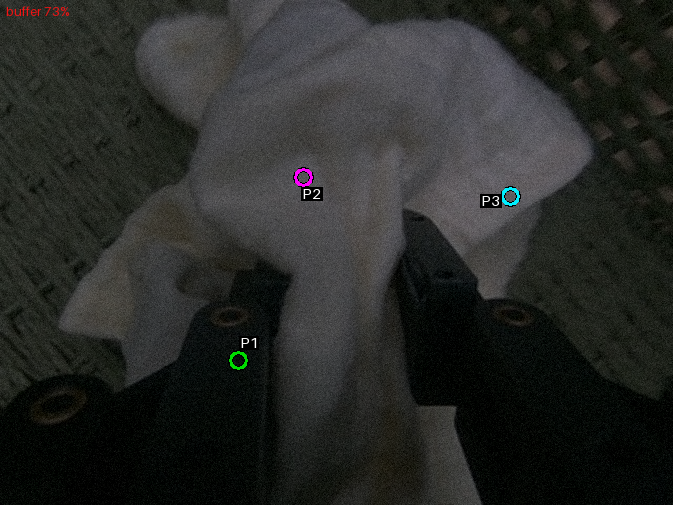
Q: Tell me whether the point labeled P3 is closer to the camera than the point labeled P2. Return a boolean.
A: False
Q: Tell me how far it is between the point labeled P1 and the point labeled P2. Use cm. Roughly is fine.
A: 4
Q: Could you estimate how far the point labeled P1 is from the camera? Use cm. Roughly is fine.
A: 6
